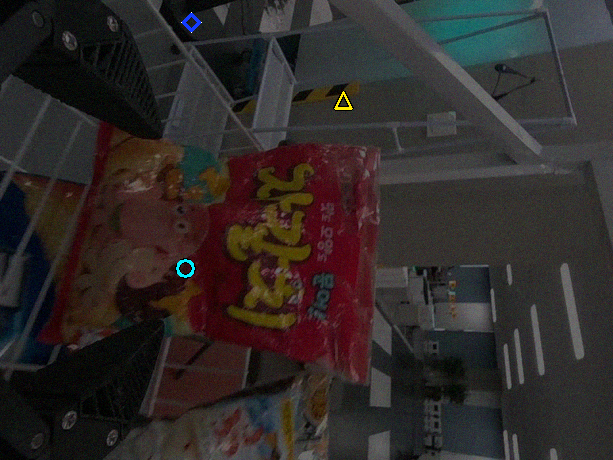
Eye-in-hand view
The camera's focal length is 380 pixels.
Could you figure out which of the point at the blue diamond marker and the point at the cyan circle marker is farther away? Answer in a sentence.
My answer is the point at the blue diamond marker.

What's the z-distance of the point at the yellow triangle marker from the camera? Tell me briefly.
1.85 metres from the camera.

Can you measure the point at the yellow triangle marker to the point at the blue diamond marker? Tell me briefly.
Close to 0.85 metres.

